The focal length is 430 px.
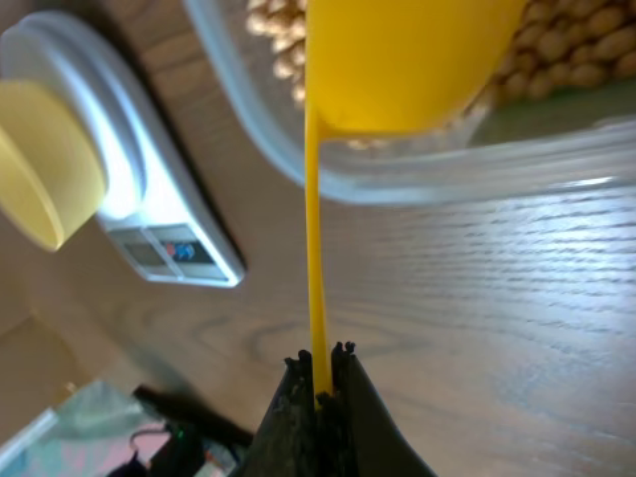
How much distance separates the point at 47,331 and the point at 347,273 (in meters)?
0.971

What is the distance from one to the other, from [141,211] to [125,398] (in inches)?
37.62

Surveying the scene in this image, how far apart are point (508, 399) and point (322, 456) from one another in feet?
0.678

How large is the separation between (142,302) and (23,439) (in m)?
0.709

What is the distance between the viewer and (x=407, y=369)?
280 millimetres

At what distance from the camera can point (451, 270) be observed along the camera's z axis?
216 millimetres

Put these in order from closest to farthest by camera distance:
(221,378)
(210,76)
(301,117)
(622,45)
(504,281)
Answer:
(622,45), (301,117), (504,281), (210,76), (221,378)

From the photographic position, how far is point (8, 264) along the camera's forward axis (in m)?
0.861

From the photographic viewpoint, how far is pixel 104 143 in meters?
0.272

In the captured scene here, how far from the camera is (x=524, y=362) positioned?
0.724 feet

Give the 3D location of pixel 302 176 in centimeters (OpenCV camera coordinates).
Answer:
(-0.5, -1.9, 13.2)

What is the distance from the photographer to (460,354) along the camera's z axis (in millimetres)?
245

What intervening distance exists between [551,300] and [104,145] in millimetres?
269

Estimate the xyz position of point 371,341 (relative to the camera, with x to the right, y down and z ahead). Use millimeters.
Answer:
(35, 68, 286)

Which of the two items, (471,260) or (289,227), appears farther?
(289,227)

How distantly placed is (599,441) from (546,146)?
0.200 metres

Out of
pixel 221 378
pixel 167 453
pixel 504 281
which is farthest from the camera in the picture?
pixel 167 453

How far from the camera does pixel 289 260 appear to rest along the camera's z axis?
11.44 inches

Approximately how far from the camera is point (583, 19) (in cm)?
10.1

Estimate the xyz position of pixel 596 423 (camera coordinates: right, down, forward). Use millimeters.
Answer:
(139, 92, 215)

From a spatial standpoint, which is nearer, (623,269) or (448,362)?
(623,269)

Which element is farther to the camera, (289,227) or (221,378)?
(221,378)

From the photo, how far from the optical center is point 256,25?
12.4 centimetres
